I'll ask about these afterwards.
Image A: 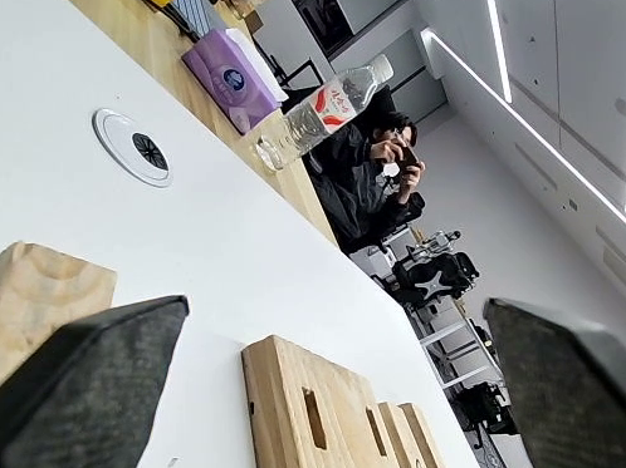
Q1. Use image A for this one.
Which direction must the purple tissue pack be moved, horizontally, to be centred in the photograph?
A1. right

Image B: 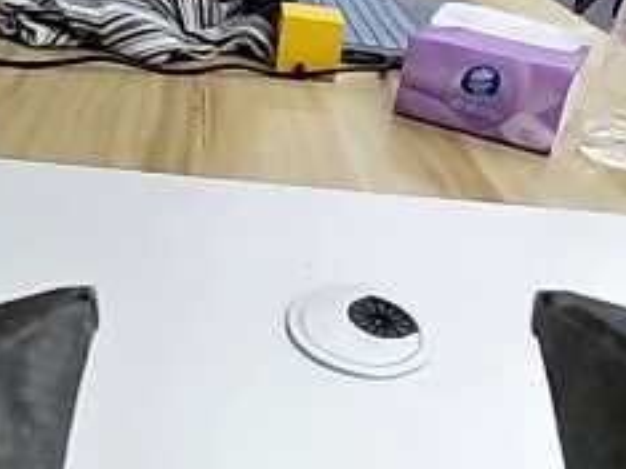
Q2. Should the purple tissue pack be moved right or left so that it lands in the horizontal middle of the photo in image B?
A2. left

